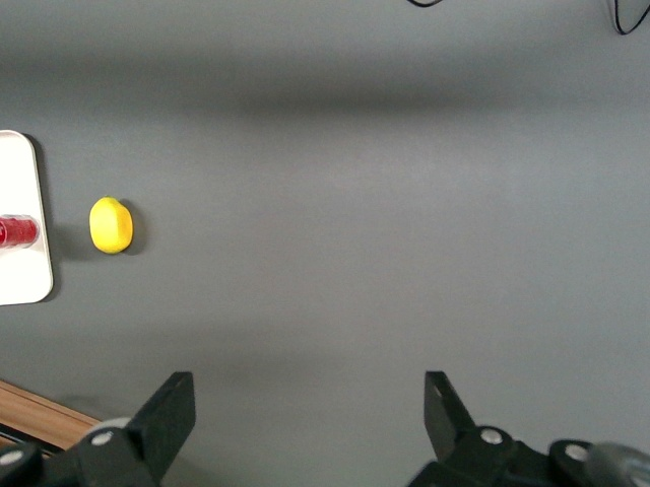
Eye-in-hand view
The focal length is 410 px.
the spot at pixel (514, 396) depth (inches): 24.6
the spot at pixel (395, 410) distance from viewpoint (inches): 24.6
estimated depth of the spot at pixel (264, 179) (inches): 22.6
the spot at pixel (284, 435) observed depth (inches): 24.8
